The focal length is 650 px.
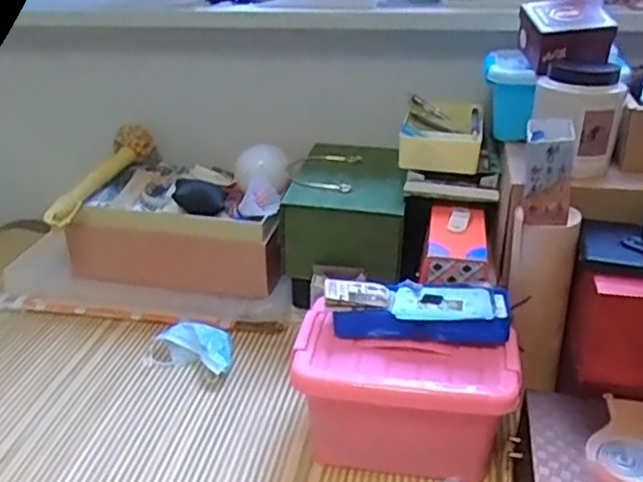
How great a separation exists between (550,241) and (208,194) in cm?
53.1

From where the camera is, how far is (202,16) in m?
1.18

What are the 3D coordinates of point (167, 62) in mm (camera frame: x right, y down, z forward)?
(-297, -343, 1252)

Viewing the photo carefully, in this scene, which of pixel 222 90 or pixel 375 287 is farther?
pixel 222 90

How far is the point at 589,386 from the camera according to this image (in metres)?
0.78

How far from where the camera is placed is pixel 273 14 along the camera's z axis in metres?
1.11

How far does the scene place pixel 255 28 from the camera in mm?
1146

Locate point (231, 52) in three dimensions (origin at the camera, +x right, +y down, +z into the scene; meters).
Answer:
(-0.166, -0.348, 1.201)

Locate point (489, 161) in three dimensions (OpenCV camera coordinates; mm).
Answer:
(260, -123, 1005)

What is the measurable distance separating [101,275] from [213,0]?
1.750ft

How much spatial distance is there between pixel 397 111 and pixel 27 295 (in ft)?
2.40

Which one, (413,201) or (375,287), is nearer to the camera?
(375,287)

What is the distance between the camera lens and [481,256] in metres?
0.84

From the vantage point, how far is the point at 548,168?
0.72 metres

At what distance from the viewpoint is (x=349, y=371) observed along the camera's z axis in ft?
2.44

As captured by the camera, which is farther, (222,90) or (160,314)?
(222,90)

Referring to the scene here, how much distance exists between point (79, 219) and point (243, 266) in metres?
0.29

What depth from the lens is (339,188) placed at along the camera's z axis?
102.0 cm

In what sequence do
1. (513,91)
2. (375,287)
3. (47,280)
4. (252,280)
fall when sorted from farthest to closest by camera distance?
(47,280), (252,280), (513,91), (375,287)

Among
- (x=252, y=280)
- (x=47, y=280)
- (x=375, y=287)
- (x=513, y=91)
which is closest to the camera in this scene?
(x=375, y=287)

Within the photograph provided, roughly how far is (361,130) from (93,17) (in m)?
0.55

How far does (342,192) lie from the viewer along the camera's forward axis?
1015 mm

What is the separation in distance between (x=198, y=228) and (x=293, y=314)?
206 mm
